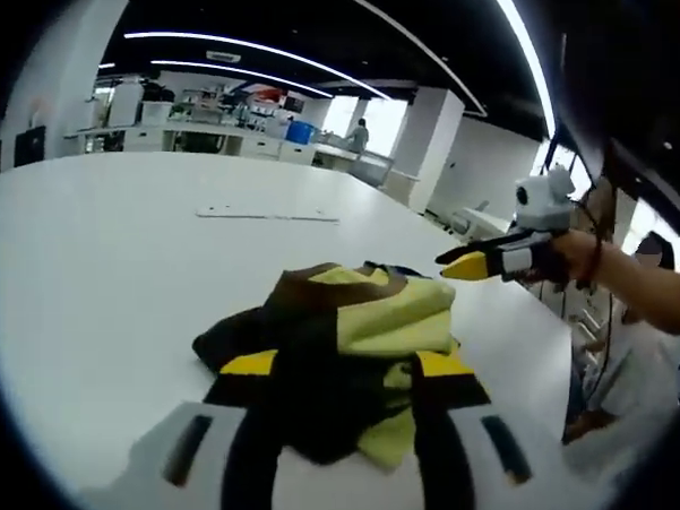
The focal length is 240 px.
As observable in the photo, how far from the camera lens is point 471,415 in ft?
0.196

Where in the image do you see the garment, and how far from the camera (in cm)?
(351, 323), 14.4 cm

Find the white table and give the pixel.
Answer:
[96, 283]

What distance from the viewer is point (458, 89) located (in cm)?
340.6

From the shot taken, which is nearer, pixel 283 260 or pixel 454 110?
pixel 283 260

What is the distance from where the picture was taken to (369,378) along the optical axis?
133mm

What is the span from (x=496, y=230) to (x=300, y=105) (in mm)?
4875

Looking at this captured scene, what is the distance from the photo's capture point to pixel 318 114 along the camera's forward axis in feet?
20.390

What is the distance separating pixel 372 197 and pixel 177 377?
82.6 centimetres

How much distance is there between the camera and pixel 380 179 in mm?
2763

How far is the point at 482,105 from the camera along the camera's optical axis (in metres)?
3.563

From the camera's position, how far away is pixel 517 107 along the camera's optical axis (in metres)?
2.831

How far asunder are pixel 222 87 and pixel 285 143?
4967 mm

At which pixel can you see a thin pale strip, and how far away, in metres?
(268, 215), 0.428 metres

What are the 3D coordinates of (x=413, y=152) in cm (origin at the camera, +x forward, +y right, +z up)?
(421.1, 142.9, 201.3)

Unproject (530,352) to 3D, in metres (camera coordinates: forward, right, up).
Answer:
(0.285, 0.323, -0.166)

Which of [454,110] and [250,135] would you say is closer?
[250,135]

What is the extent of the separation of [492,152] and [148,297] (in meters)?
5.694

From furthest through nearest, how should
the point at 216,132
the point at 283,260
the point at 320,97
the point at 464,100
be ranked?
the point at 320,97 → the point at 464,100 → the point at 216,132 → the point at 283,260

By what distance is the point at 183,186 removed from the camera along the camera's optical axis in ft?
1.432
